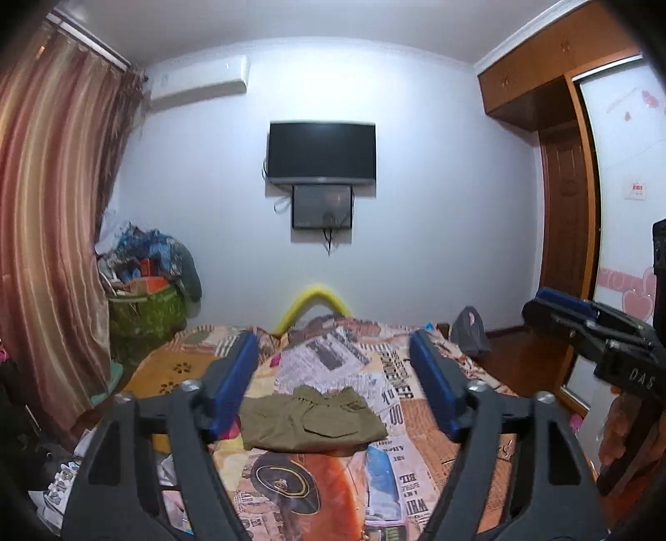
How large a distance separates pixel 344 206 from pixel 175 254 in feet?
3.906

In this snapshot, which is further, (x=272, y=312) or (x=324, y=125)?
(x=272, y=312)

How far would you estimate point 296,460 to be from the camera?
0.407 meters

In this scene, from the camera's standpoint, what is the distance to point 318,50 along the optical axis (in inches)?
58.84

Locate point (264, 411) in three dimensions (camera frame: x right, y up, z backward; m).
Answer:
(-0.167, -0.342, -0.528)

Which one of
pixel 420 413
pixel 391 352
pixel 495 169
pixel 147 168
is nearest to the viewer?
pixel 420 413

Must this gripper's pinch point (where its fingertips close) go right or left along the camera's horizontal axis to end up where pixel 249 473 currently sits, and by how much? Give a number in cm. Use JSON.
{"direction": "left", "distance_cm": 15.7}

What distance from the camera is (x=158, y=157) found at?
153.0cm

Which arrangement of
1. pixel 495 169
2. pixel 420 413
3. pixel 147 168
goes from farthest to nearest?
pixel 495 169
pixel 147 168
pixel 420 413

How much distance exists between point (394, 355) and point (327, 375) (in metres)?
0.265

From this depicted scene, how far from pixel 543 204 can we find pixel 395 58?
1.933 m

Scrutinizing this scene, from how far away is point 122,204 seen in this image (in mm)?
1542

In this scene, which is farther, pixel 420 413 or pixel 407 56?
pixel 407 56

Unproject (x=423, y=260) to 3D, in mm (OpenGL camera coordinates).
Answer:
(682, 63, -1873)

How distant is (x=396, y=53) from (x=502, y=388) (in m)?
2.397

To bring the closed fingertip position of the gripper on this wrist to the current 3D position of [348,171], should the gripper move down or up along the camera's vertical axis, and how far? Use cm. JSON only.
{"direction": "up", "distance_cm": 69.0}

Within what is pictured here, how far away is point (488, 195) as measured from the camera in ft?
6.028

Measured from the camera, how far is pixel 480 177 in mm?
1802

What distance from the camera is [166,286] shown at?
57.34 inches

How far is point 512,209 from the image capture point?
6.176ft

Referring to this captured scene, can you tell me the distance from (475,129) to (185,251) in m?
2.517

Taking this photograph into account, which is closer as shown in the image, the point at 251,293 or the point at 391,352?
the point at 391,352

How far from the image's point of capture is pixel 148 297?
4.151 ft

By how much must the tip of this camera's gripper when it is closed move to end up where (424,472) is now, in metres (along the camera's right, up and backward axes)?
(0.166, -0.338, -0.203)

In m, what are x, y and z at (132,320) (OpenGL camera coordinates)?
(-1.304, -0.338, -1.253)

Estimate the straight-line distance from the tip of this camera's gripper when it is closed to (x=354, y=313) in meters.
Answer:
1.796

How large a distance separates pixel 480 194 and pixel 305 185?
1.430 meters
